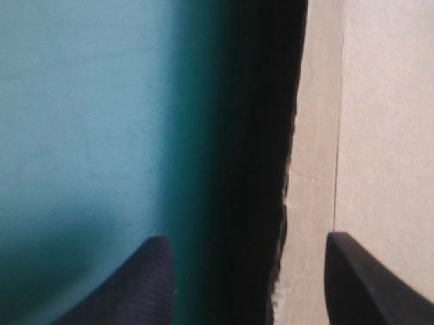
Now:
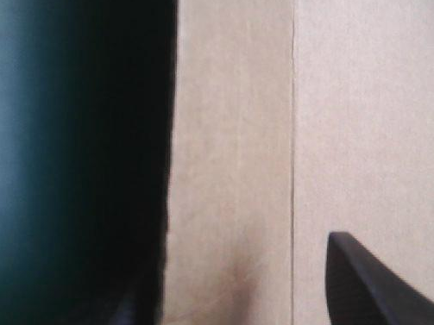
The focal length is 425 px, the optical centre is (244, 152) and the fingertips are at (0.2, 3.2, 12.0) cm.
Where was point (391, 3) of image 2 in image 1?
[409, 36]
